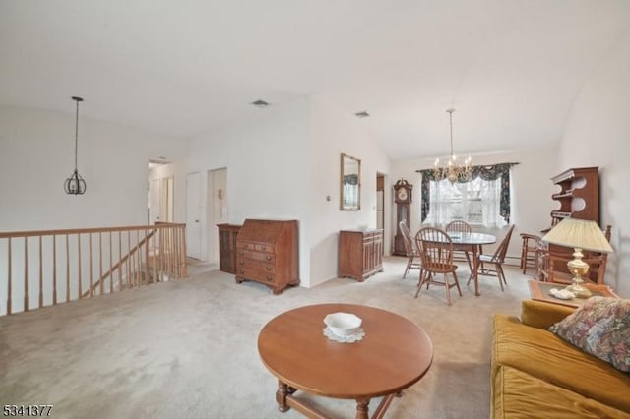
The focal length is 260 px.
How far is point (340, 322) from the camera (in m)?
1.535
